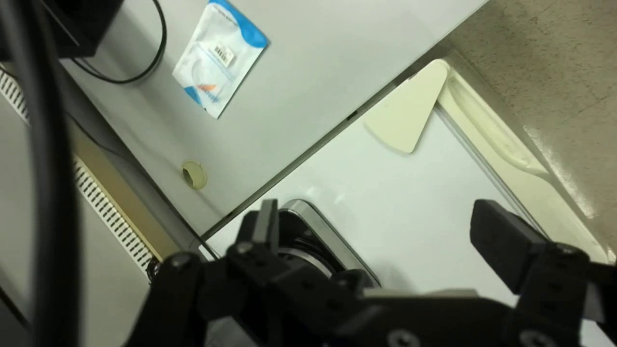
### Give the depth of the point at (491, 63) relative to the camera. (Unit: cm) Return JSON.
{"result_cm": 119.7}

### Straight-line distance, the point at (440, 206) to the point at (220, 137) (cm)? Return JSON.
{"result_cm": 34.6}

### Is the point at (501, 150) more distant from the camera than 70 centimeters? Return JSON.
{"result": false}

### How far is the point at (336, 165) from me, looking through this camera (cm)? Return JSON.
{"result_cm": 49.5}

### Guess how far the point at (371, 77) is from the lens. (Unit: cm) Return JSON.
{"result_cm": 44.5}

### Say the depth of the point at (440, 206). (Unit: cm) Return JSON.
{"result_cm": 45.7}

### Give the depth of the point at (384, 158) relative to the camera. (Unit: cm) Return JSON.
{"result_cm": 46.4}

